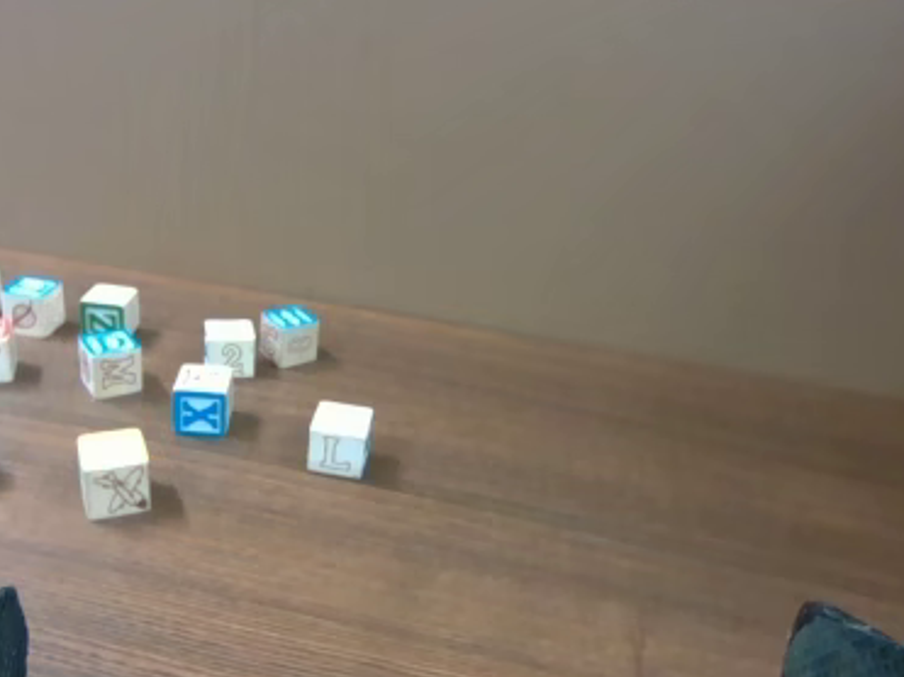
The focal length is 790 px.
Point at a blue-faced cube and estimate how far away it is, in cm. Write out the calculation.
Position in the image: (201, 390)
Opposite edges: (203, 366), (203, 437)
Span in the image = 437 − 366 = 71 px
Real span ≈ 4.0 cm
Depth = focal length × real span ÷ span in the image = 790 × 4.0 ÷ 71 = 44.5 cm
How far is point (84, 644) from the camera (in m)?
0.31
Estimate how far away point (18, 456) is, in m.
0.41
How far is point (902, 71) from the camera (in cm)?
51.7
